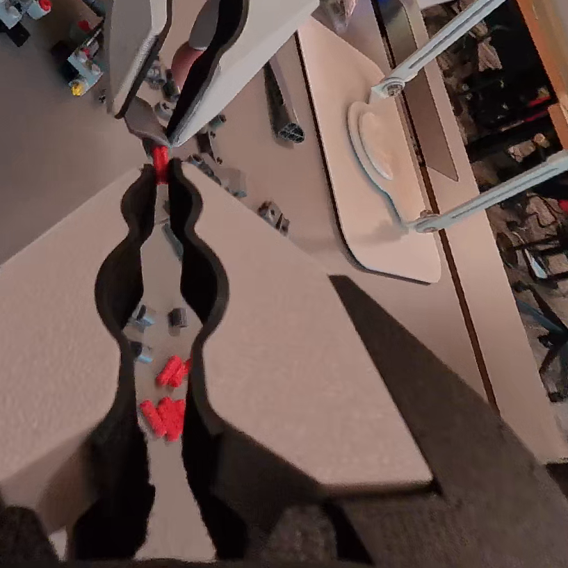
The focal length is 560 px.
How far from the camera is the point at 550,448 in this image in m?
0.651

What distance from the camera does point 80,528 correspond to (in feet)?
0.635

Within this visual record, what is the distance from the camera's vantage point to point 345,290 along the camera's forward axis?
9.6 centimetres

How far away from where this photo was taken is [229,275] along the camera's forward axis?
0.312 ft

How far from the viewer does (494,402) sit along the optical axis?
56.4 cm

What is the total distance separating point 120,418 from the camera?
2.79 inches

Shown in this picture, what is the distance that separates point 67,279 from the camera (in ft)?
0.287

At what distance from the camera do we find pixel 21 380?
0.071 meters
